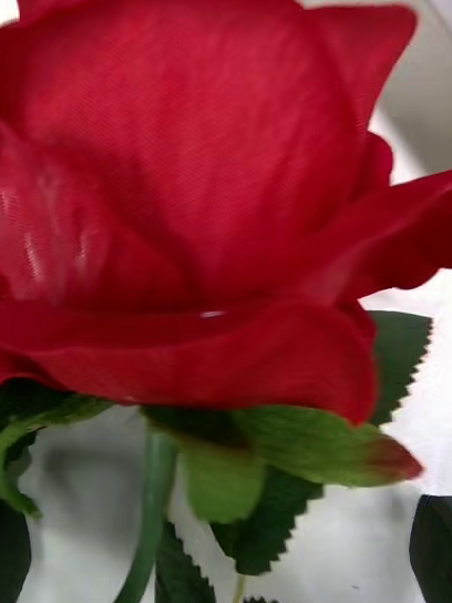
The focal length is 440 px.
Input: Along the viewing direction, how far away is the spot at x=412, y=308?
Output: approximately 10.9 centimetres
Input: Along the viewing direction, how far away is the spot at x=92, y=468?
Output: approximately 11.0 centimetres
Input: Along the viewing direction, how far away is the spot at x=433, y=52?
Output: approximately 10.5 centimetres
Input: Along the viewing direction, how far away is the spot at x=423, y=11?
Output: approximately 10.4 centimetres
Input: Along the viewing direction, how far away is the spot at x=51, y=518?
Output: approximately 11.1 centimetres
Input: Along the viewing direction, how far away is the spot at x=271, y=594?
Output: approximately 11.1 centimetres
